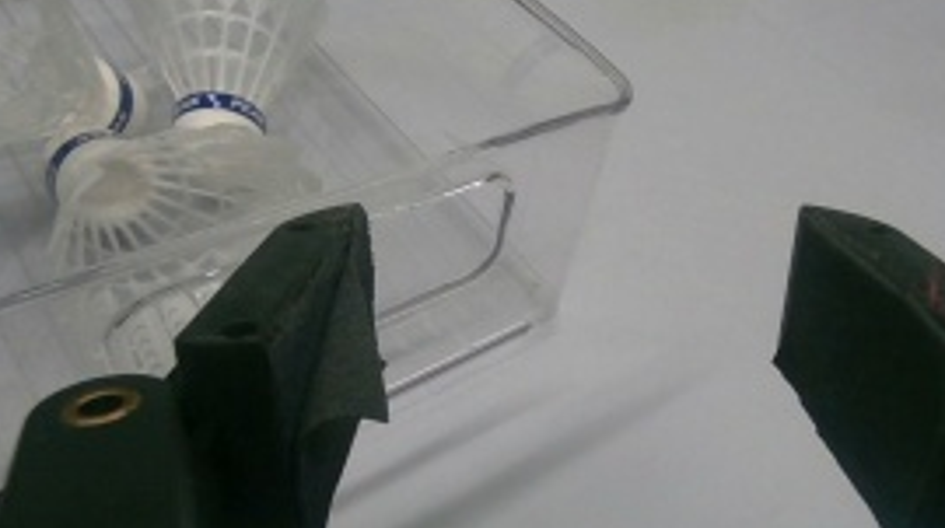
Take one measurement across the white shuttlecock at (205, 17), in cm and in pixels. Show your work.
Actual span ≈ 5.4 cm
Edge pixels: (138, 17), (320, 17)
Apparent span = 320 - 138 = 182 px
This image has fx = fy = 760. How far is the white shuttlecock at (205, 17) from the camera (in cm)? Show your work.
Depth = focal length * actual span / apparent span = 760 * 5.4 / 182 = 22.5 cm
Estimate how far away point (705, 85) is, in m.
0.346
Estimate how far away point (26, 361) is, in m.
0.120
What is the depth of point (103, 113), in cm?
21.2
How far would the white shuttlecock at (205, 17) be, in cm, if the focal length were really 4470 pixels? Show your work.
Depth = focal length * actual span / apparent span = 4470 * 5.4 / 182 = 132.6 cm
